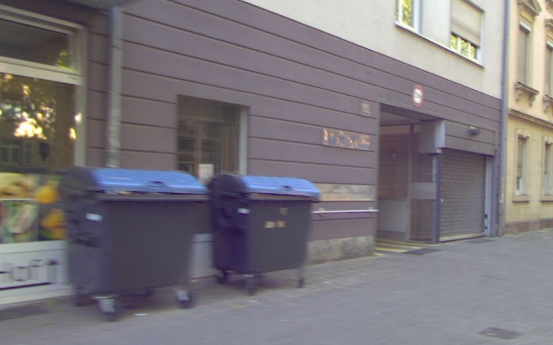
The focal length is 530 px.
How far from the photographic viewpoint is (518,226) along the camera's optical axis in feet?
51.8

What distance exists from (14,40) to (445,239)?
1016cm

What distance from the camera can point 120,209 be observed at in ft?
17.2

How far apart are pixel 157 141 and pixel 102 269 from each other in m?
2.09

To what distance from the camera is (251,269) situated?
657cm

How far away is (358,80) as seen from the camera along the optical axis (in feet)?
32.4

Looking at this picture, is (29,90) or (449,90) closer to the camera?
(29,90)

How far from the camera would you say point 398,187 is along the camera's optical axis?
55.4 ft

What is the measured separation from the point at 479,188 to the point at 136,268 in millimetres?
11887

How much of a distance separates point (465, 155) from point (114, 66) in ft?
38.3

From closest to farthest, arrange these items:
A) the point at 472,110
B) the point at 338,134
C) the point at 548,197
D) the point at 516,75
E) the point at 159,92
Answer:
the point at 159,92
the point at 338,134
the point at 472,110
the point at 516,75
the point at 548,197

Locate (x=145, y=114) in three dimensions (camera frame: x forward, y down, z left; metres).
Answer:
(6.70, -0.68, 1.58)

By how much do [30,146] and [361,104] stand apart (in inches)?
224

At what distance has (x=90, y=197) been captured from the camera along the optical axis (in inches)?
204

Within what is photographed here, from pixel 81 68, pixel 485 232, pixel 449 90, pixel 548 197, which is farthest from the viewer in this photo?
pixel 548 197

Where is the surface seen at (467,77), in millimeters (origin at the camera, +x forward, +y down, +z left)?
(13159, -2318, -4832)

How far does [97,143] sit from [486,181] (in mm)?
11712

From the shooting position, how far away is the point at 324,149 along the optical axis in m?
9.16

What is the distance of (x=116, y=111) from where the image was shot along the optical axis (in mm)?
6384

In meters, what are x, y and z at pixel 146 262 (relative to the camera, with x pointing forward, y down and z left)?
(5.44, 0.87, 1.29)

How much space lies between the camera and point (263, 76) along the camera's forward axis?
26.6ft

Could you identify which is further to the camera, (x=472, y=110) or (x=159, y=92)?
(x=472, y=110)

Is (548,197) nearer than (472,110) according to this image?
No
